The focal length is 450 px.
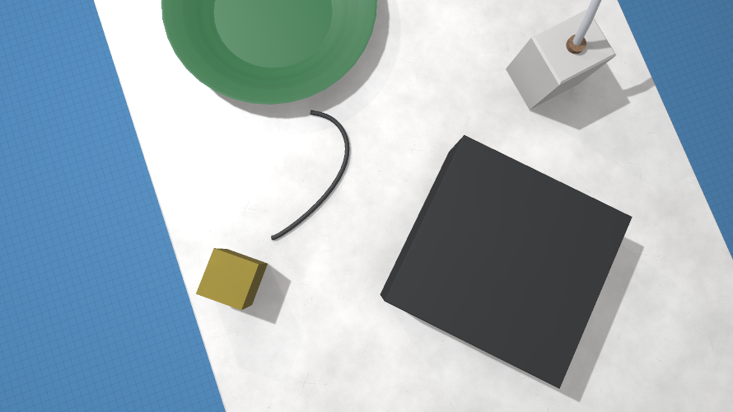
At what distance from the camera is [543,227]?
400 millimetres

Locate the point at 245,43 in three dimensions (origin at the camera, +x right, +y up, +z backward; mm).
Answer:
(-129, 174, -478)

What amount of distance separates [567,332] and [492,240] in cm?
10.2

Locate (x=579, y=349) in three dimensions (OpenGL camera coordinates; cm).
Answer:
(21.7, -14.6, -45.6)

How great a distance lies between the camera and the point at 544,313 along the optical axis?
15.43 inches

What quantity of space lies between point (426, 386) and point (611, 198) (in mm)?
276

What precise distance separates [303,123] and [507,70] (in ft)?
0.744

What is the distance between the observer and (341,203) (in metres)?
0.466

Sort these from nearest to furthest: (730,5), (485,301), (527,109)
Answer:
(485,301)
(527,109)
(730,5)

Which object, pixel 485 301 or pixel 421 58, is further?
pixel 421 58

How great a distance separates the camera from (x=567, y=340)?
390mm

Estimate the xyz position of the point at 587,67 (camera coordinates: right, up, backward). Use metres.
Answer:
(0.203, 0.128, -0.412)

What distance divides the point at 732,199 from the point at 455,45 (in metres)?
1.348

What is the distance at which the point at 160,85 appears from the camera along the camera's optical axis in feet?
1.556

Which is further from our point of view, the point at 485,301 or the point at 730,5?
the point at 730,5

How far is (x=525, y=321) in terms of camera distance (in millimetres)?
391

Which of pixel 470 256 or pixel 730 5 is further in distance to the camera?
pixel 730 5

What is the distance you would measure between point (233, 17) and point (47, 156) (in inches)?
45.55

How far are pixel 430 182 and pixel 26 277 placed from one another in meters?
1.334

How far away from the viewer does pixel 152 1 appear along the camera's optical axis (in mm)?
484

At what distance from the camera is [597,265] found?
39.8cm

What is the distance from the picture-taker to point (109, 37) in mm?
479

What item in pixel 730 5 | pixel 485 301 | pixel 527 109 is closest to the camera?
pixel 485 301
